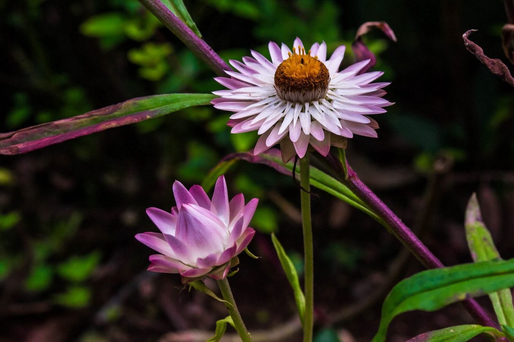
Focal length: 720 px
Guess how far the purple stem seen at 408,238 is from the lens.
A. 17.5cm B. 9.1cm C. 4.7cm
A. 17.5cm
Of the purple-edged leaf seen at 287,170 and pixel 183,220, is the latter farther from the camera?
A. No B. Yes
A. No
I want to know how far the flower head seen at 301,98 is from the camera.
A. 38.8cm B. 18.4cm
B. 18.4cm
